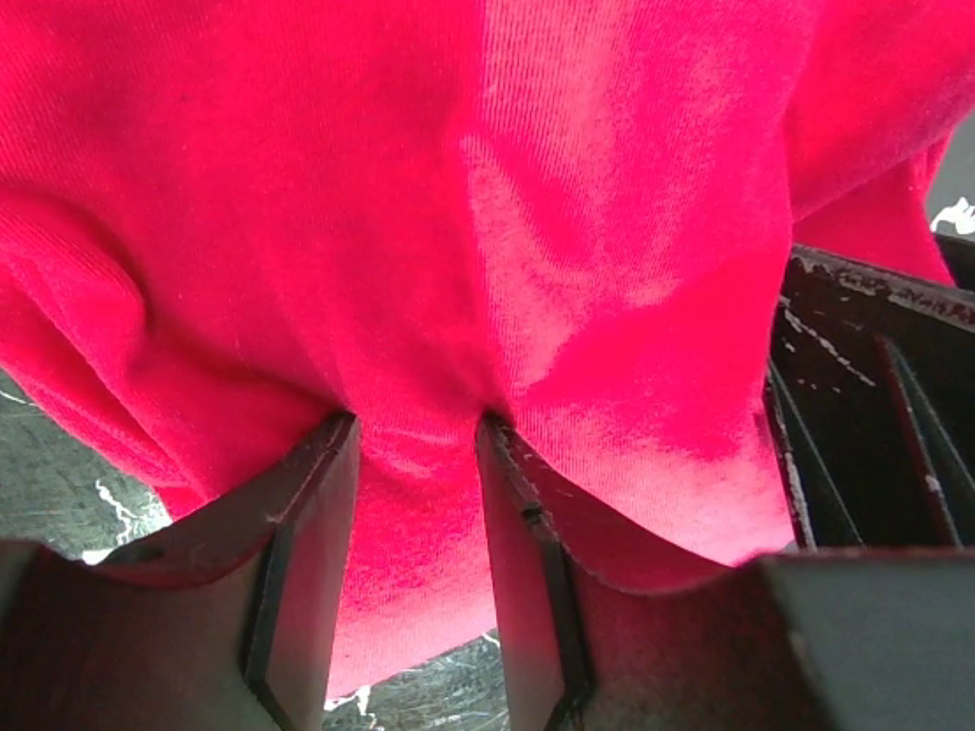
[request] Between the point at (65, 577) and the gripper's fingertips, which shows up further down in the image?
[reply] the point at (65, 577)
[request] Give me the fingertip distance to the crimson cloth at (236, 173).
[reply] 2.6 in
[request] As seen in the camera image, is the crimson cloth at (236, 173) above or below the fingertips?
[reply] above
